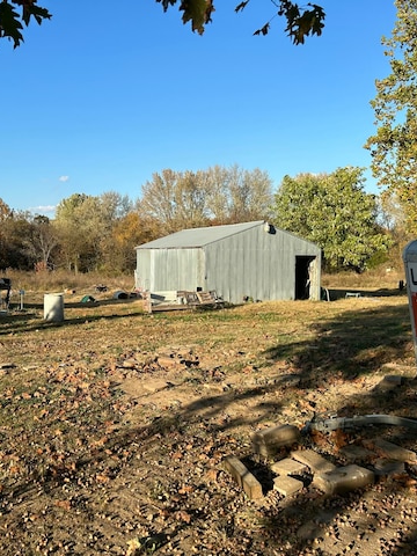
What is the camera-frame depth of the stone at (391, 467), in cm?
426.2
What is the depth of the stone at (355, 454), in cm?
453.7
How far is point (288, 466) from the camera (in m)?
4.332
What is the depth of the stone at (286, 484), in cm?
401.6
